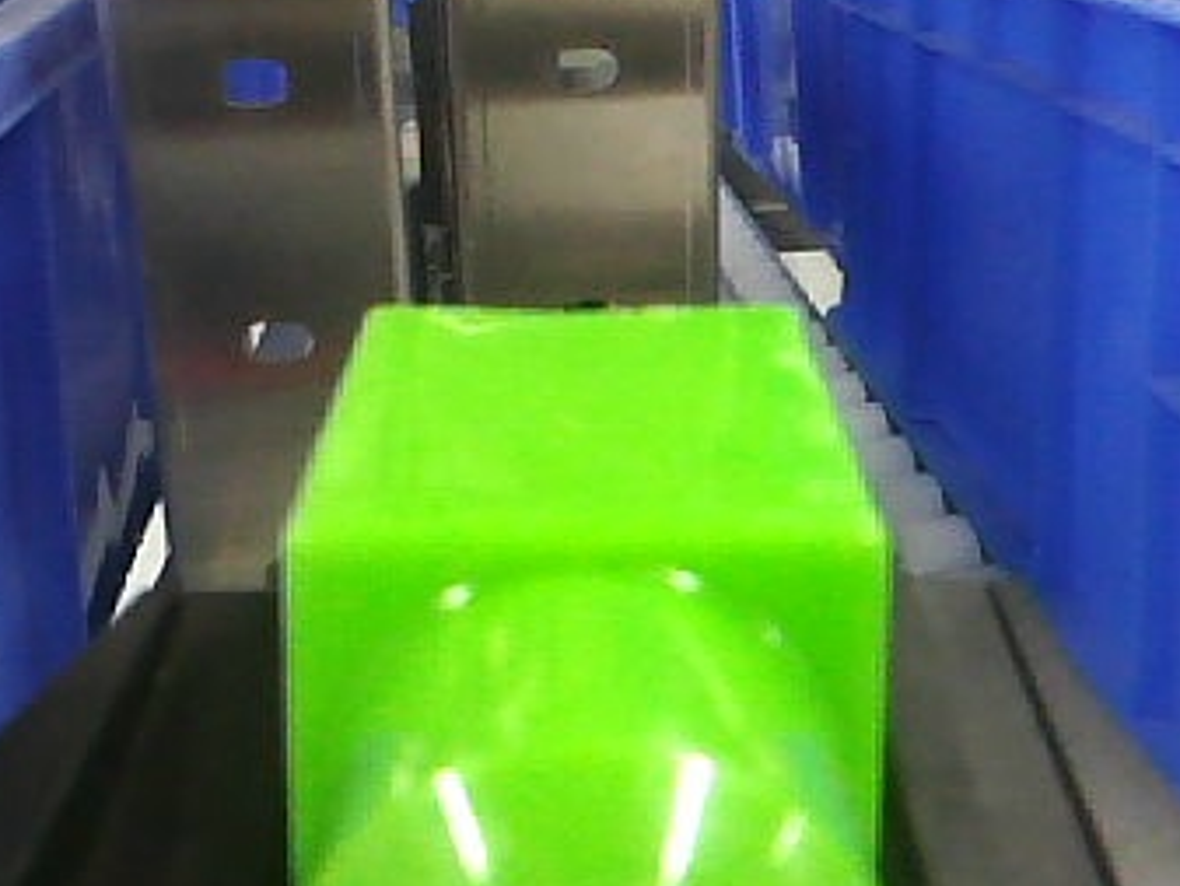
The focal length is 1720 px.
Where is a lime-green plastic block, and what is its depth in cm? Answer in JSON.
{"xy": [586, 632], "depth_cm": 8.3}
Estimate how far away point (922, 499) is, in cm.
55.6
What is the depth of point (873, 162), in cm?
57.1
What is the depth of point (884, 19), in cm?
51.3
